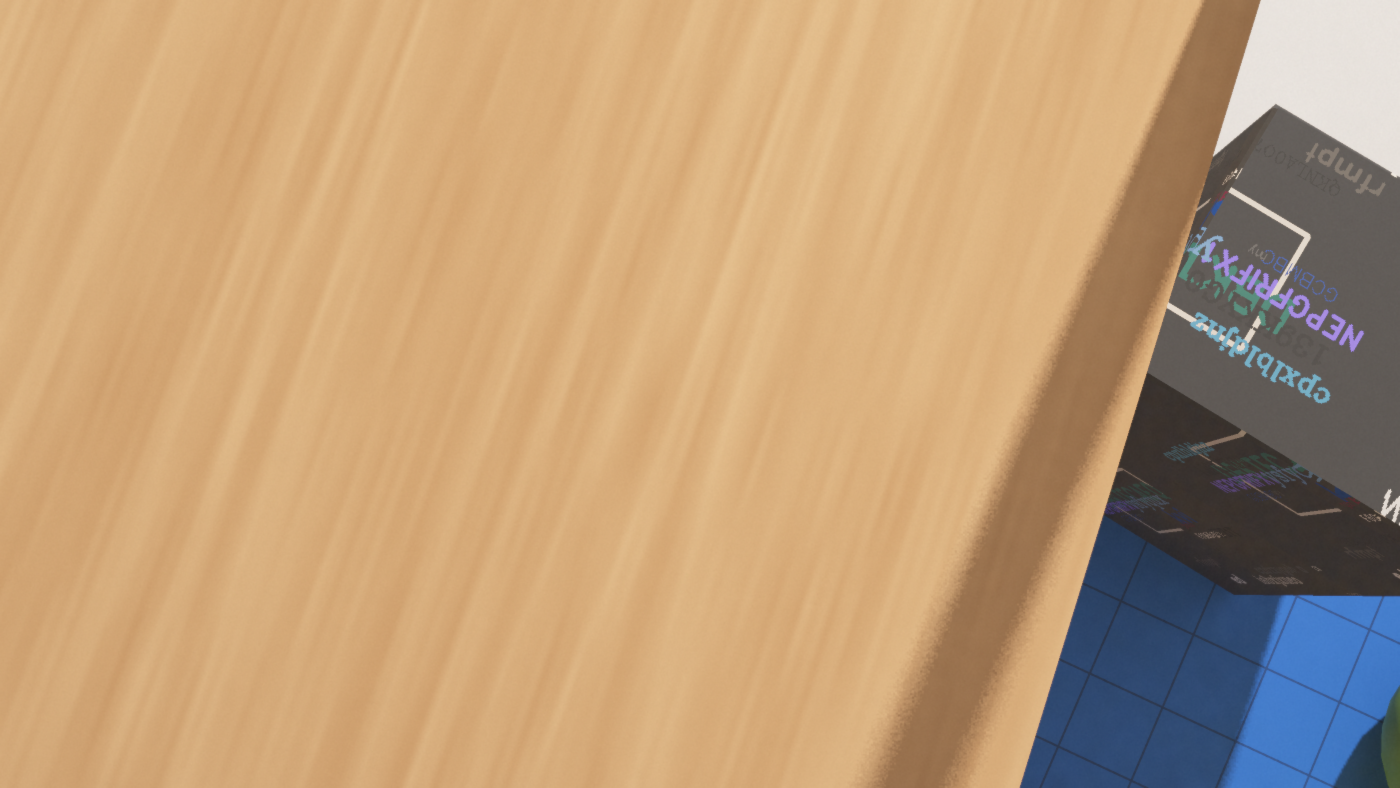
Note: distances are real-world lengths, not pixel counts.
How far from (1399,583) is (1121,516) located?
0.116 meters

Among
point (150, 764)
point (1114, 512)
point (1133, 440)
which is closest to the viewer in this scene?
point (150, 764)

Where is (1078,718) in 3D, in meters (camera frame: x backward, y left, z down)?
(-0.473, -0.107, 0.092)

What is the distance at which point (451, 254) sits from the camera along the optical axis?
21.9 centimetres

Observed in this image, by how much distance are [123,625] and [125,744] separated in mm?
15

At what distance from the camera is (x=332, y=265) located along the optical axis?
0.219 meters

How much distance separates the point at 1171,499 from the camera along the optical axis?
0.407m

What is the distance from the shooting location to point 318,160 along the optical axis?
0.221 metres

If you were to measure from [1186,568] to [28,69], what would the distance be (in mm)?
355

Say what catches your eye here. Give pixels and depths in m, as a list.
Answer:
- box [1277,376]: 0.318 m

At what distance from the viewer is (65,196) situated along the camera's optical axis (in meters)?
0.220

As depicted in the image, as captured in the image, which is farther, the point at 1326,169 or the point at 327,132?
the point at 1326,169

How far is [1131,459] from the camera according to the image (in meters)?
0.391

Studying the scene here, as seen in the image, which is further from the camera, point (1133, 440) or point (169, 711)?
point (1133, 440)

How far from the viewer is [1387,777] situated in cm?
45.1

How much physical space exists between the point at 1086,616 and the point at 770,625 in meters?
0.283

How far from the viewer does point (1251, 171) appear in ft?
1.060

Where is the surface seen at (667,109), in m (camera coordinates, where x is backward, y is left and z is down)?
(-0.221, 0.004, -0.038)
